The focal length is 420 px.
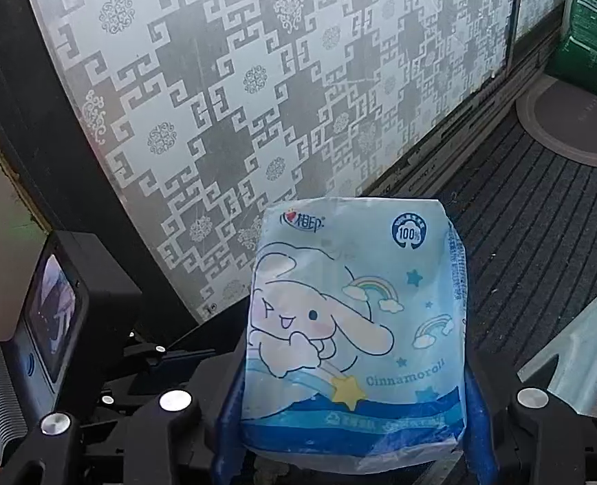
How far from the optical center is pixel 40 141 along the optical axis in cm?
25.0

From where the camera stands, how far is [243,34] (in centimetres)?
34.8

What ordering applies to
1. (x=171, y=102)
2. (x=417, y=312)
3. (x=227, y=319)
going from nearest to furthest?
(x=417, y=312) < (x=171, y=102) < (x=227, y=319)

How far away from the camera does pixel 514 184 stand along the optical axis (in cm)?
80.2

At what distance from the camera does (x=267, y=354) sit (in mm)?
98

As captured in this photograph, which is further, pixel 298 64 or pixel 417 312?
pixel 298 64

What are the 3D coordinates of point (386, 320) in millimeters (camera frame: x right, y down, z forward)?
(22, 20, 106)

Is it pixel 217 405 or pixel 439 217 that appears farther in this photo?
pixel 439 217

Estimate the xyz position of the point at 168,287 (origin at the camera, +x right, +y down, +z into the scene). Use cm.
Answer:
(-14.0, 4.9, 43.6)

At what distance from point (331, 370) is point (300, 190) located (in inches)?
17.64

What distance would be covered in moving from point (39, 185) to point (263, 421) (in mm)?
255

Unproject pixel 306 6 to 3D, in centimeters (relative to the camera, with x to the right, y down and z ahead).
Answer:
(0.2, -23.6, 37.9)

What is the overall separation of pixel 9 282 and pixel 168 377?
137mm

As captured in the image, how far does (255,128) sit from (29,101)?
23.8cm

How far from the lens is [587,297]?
0.612 m

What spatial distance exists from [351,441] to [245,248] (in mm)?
433

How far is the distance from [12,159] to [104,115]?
0.088 meters

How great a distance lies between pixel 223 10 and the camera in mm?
318

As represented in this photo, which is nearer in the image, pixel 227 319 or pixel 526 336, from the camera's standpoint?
pixel 227 319

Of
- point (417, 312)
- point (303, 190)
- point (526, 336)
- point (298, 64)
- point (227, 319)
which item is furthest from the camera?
point (526, 336)

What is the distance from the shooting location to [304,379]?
0.094 meters

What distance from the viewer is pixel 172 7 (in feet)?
0.935

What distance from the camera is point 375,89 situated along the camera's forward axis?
1.767 ft
